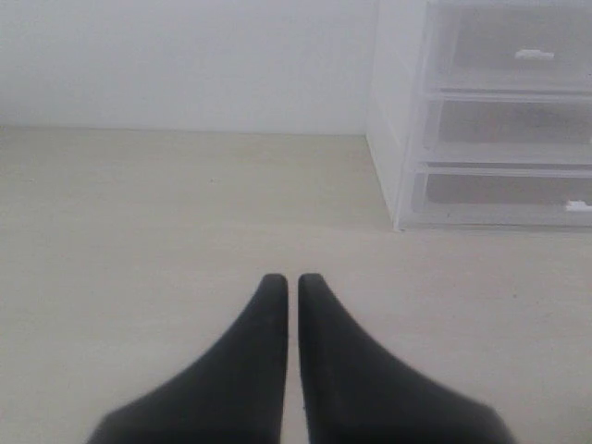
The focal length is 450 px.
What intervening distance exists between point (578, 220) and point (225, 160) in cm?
41.8

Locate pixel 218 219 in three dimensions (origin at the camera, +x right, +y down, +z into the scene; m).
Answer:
(-0.082, 0.020, 0.491)

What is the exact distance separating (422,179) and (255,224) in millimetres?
177

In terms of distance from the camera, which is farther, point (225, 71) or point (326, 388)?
point (225, 71)

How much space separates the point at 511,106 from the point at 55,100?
0.608m

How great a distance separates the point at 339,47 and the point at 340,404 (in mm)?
611

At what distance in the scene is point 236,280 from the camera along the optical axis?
40.8cm

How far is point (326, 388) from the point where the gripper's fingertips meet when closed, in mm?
56

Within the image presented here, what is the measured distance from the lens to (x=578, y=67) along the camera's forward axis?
1.288 feet

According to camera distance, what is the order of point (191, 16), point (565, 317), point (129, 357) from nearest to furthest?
point (129, 357) < point (565, 317) < point (191, 16)

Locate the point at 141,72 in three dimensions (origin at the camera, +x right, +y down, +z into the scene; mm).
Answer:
(-216, -182, 647)

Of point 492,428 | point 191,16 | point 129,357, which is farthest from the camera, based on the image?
point 191,16

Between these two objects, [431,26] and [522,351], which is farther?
[431,26]

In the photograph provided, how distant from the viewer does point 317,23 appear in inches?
23.78

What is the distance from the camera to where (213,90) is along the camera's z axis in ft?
2.155

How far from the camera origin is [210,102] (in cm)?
66.6

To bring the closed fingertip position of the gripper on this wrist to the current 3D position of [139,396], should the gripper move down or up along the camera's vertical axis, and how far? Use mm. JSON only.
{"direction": "down", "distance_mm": 99}

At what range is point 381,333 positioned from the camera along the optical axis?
357 millimetres

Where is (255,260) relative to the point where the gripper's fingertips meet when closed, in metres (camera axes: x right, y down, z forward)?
(-0.038, 0.024, 0.313)

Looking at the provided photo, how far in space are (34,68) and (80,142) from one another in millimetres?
121

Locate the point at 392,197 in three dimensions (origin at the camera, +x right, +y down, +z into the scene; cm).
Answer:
(10.5, -0.4, 48.7)

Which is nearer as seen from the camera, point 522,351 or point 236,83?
point 522,351

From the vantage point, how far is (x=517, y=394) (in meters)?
0.312

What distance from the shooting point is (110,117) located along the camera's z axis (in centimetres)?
68.5

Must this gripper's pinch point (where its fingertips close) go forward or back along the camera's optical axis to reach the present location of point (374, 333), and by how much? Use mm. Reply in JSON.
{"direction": "forward", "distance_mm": 237}

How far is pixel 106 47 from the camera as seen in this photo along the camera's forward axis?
0.630m

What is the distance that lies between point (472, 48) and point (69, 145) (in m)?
0.536
